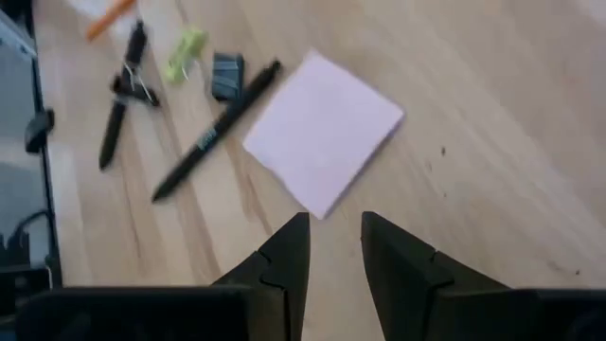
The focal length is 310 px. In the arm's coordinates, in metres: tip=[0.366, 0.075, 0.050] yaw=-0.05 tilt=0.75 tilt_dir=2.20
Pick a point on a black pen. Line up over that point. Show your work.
Black pen: at (209, 138)
Spot straight below the gripper: (381, 227)
Offset right in the picture ~ -0.116 m
Offset up in the picture ~ 0.062 m
Picture right, in the arm's axes = (cos(yaw), sin(yaw)) = (cos(-0.05), sin(-0.05)) = (0.999, -0.050)
Picture up, in the arm's axes = (-sin(yaw), cos(yaw)) = (0.050, 0.999)
Move = offset right * picture right + offset up * picture up = -0.116 * (0.999, -0.050) + 0.062 * (0.050, 0.999) = (-0.113, 0.068) m
Target = tip + move = (0.366, 0.075) + (-0.113, 0.068) = (0.253, 0.143) m
Distance to move = sqrt((-0.113)**2 + 0.068**2) = 0.132 m
Already lined up (within 0.02 m)? 0.132 >= 0.02, so no
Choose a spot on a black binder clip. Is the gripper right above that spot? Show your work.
Black binder clip: at (129, 86)
Spot straight below the gripper: (381, 227)
Offset right in the picture ~ -0.211 m
Offset up in the picture ~ 0.124 m
Picture right, in the arm's axes = (cos(yaw), sin(yaw)) = (cos(-0.05), sin(-0.05)) = (0.999, -0.050)
Picture up, in the arm's axes = (-sin(yaw), cos(yaw)) = (0.050, 0.999)
Move = offset right * picture right + offset up * picture up = -0.211 * (0.999, -0.050) + 0.124 * (0.050, 0.999) = (-0.205, 0.134) m
Target = tip + move = (0.366, 0.075) + (-0.205, 0.134) = (0.161, 0.209) m
Distance to move = sqrt((-0.205)**2 + 0.134**2) = 0.245 m
Lined up (within 0.02 m)? 0.245 >= 0.02, so no
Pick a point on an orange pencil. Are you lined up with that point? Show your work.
Orange pencil: at (96, 31)
Spot straight below the gripper: (381, 227)
Offset right in the picture ~ -0.300 m
Offset up in the picture ~ 0.213 m
Picture right, in the arm's axes = (cos(yaw), sin(yaw)) = (cos(-0.05), sin(-0.05)) = (0.999, -0.050)
Picture up, in the arm's axes = (-sin(yaw), cos(yaw)) = (0.050, 0.999)
Move = offset right * picture right + offset up * picture up = -0.300 * (0.999, -0.050) + 0.213 * (0.050, 0.999) = (-0.289, 0.228) m
Target = tip + move = (0.366, 0.075) + (-0.289, 0.228) = (0.077, 0.303) m
Distance to move = sqrt((-0.289)**2 + 0.228**2) = 0.368 m
Lined up (within 0.02 m)? 0.368 >= 0.02, so no
